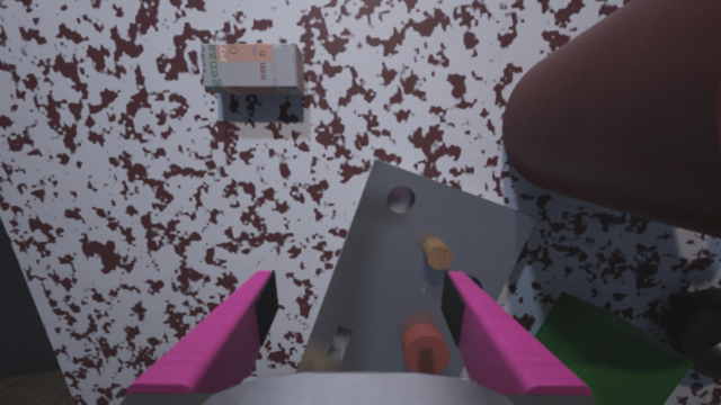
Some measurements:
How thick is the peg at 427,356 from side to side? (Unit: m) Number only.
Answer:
0.029
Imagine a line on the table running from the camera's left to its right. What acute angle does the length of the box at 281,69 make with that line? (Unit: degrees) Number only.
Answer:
0
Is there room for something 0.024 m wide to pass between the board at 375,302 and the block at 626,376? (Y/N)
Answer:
Y
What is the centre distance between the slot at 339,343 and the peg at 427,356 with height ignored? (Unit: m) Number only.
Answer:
0.056
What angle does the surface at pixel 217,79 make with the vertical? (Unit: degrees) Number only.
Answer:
90
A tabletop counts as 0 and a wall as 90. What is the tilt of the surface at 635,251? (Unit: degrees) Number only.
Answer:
0
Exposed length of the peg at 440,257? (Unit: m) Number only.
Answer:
0.015
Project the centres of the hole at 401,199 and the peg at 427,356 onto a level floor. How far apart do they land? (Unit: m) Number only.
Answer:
0.099
